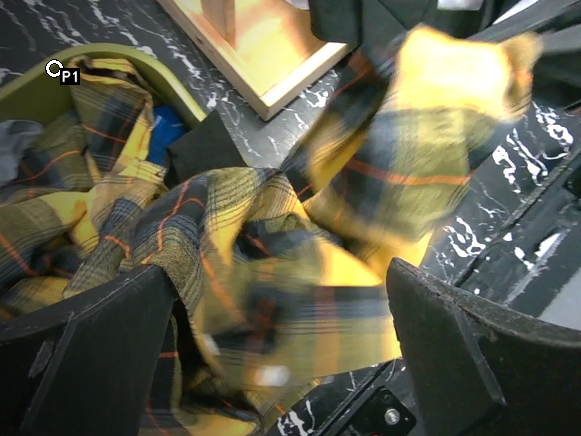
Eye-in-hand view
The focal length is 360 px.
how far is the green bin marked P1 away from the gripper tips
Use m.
0.28 meters.
